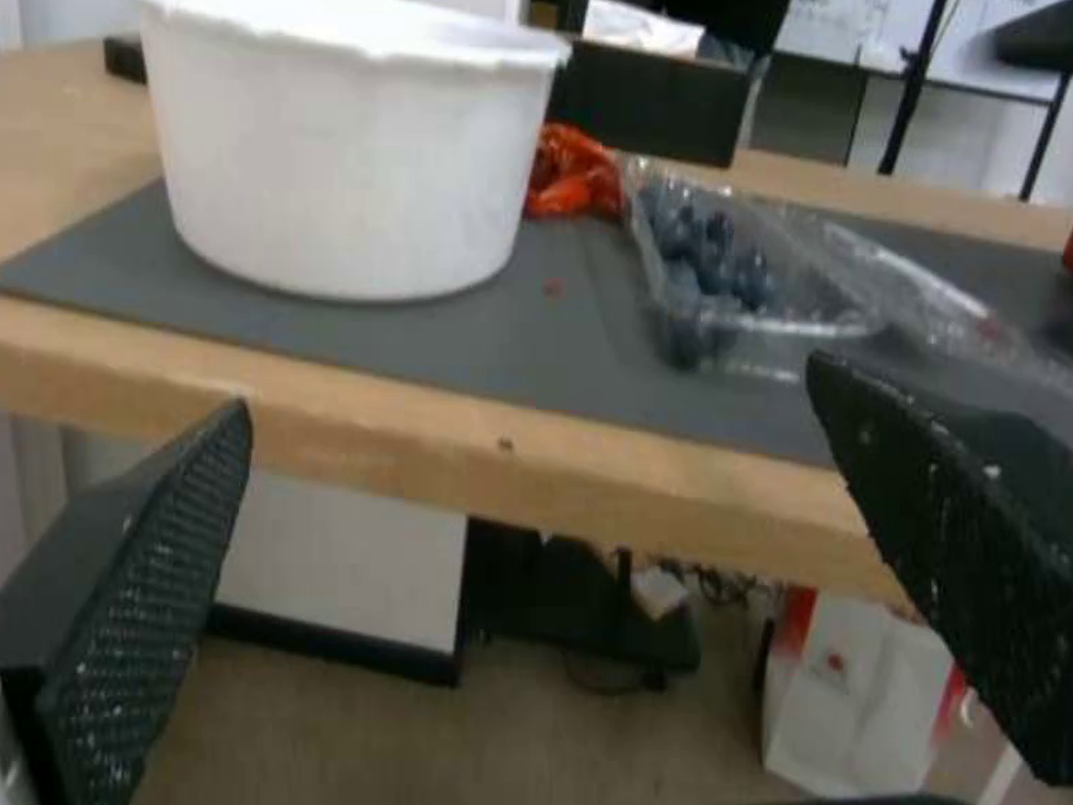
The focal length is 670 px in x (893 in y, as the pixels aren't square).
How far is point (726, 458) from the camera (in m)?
0.254
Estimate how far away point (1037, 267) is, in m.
0.555
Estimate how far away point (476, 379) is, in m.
0.273
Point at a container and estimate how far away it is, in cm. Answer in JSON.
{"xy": [348, 135], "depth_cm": 26.9}
